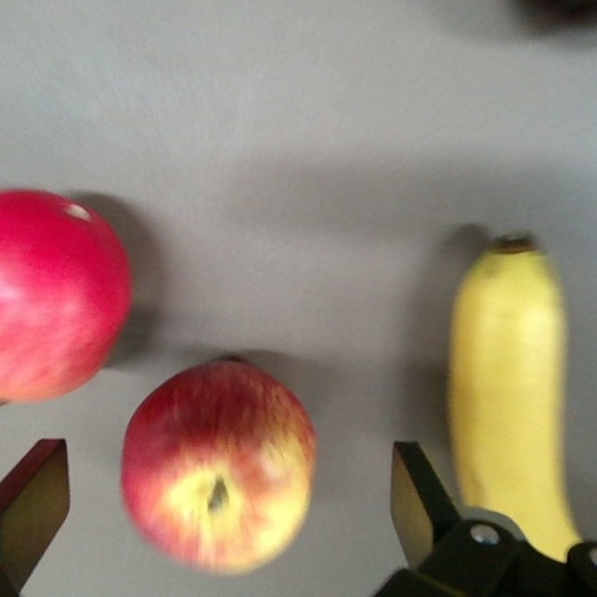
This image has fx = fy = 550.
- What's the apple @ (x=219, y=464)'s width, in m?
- about 0.067 meters
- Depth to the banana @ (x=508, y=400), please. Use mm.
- about 196 millimeters
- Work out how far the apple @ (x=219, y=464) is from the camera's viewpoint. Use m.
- about 0.181 meters
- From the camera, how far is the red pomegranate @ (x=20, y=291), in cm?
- about 17.4 centimeters
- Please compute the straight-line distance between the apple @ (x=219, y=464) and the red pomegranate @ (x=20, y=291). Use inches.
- about 3.4 inches
